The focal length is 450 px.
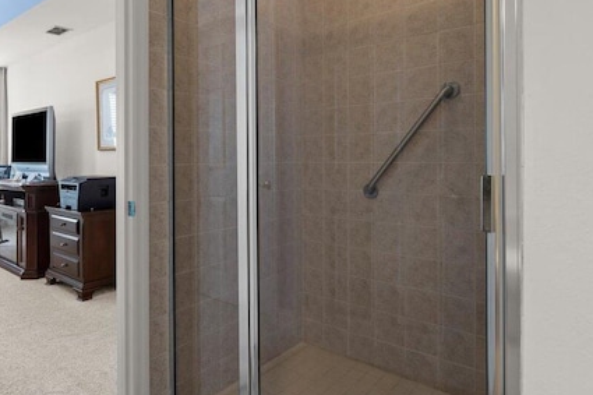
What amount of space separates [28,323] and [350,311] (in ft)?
7.50

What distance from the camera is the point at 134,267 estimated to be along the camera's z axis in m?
1.68

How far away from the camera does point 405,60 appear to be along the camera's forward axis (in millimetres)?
1770

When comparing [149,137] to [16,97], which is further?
[16,97]

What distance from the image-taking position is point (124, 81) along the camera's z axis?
1618 mm

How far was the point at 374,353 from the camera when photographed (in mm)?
1943

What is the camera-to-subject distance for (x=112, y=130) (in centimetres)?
391

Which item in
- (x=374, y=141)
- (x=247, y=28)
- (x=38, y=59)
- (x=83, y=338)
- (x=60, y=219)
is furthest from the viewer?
(x=38, y=59)

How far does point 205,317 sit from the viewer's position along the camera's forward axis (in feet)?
6.00

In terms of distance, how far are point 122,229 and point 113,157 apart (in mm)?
2544

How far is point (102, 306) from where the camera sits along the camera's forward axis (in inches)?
133

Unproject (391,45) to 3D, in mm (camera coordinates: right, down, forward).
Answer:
(372, -608, 1809)

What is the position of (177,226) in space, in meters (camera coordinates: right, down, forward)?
(-0.49, 0.12, 1.81)

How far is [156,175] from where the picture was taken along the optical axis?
5.70 ft

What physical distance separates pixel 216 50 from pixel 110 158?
2701 mm

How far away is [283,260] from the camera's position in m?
1.83

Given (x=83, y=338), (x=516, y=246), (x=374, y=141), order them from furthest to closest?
(x=83, y=338) > (x=374, y=141) > (x=516, y=246)

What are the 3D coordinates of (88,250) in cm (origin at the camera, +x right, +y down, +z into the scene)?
(-167, 43, 348)

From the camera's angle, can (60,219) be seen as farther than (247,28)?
Yes

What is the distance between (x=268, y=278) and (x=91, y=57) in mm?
3440

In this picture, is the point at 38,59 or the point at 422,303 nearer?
the point at 422,303

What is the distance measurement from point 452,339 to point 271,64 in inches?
47.3

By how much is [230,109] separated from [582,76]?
1136 millimetres
